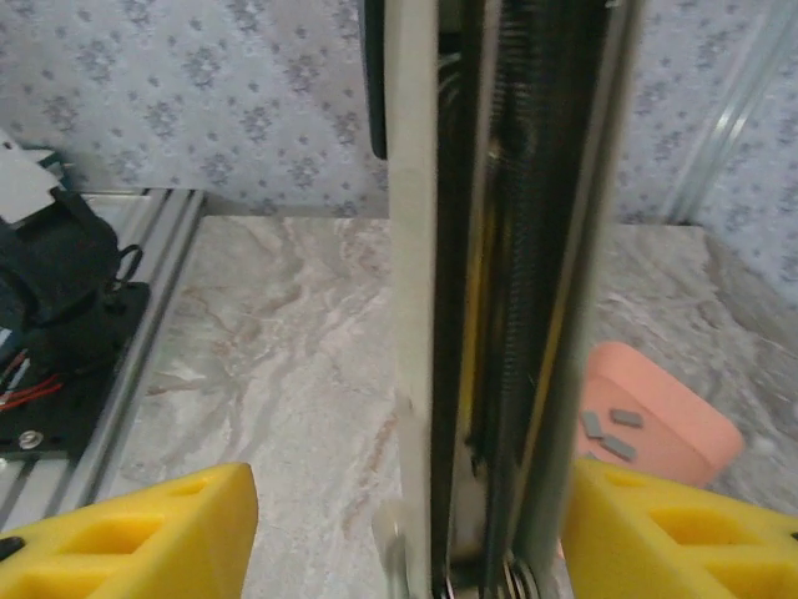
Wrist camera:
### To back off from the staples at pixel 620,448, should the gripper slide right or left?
left

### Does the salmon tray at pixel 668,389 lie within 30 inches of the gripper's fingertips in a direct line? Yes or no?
yes

